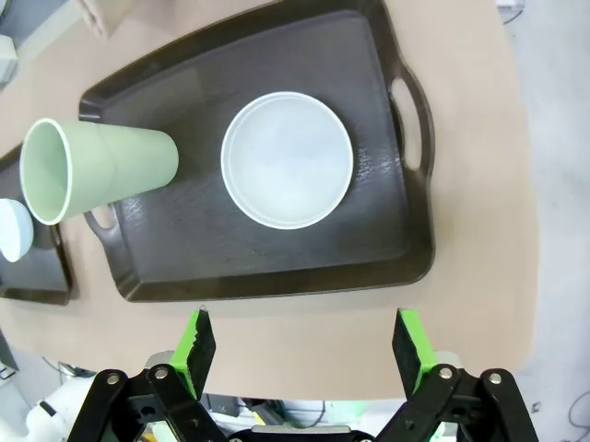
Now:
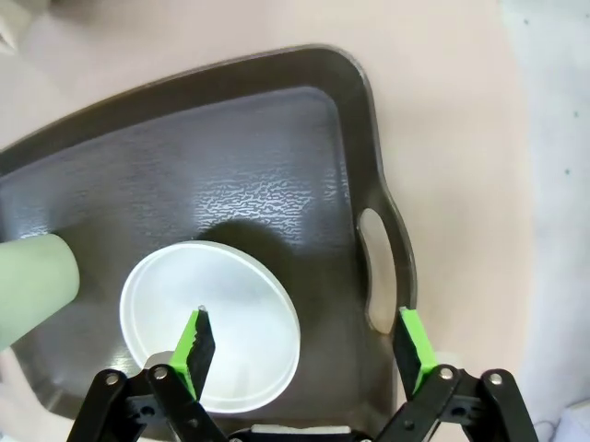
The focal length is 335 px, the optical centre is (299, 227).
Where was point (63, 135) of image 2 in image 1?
[170, 56]
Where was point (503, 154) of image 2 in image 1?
[488, 43]
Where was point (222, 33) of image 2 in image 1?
out of view
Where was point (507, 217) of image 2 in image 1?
[499, 87]
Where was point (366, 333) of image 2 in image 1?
[403, 176]
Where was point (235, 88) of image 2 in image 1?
[298, 13]
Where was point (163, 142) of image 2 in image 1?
[249, 52]
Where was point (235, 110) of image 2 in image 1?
[299, 27]
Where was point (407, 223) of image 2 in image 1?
[423, 91]
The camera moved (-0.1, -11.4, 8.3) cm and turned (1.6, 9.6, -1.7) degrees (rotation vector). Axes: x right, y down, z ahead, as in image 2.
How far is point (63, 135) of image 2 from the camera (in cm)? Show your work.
Match in image 1: (170, 56)
Lens distortion: too large to triangulate
Estimated depth ≈ 21.4 cm
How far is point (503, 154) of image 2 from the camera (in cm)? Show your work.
Match in image 1: (488, 43)
Lens distortion: too large to triangulate
Estimated depth ≈ 20.0 cm
